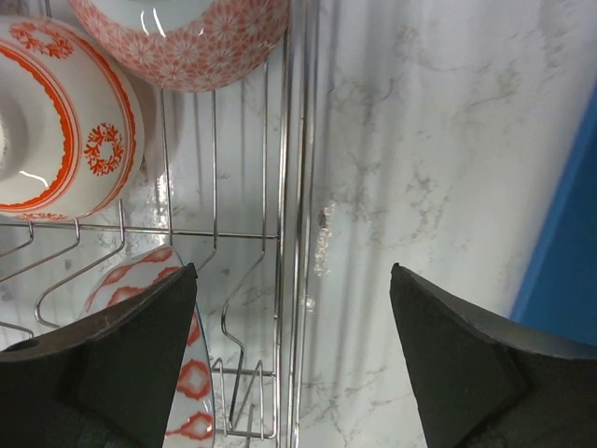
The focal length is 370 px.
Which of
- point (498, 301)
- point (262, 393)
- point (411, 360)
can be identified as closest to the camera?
point (411, 360)

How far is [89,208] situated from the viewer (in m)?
0.203

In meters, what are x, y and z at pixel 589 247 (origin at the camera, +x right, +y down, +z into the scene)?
(0.192, 0.015, 0.237)

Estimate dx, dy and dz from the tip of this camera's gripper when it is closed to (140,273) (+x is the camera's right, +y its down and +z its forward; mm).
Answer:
(-74, 3, 28)

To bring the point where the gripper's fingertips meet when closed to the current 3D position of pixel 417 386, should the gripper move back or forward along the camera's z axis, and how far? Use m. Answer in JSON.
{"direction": "back", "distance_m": 0.032}

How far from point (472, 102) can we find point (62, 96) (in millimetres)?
229

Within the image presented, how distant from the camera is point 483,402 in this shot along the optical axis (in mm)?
76

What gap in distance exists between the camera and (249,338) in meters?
0.289

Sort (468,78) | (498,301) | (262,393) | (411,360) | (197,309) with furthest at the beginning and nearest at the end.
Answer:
(262,393) → (498,301) → (468,78) → (197,309) → (411,360)

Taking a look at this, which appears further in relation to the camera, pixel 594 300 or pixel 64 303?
pixel 64 303

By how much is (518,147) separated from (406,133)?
75mm

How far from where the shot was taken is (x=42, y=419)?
0.202 feet

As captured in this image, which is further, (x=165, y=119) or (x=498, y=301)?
(x=498, y=301)

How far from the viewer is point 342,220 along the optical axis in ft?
0.840

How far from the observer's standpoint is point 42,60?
0.545ft

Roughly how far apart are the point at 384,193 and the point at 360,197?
0.017 meters

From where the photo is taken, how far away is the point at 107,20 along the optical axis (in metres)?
0.153

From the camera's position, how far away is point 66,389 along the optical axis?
0.066 m

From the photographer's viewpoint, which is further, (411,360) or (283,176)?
(283,176)

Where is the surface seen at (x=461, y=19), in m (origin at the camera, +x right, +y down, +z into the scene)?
(0.097, -0.122, 0.214)

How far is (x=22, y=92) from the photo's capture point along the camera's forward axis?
161 mm

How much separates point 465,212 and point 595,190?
0.074m

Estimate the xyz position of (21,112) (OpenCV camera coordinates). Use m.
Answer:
(-0.124, -0.050, 0.162)

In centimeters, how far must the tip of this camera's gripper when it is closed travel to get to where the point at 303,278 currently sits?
12.4

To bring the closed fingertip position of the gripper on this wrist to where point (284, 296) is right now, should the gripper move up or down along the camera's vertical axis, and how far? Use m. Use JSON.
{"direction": "down", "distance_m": 0.033}

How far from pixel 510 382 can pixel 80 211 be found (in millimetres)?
213

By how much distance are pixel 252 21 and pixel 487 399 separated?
0.545 ft
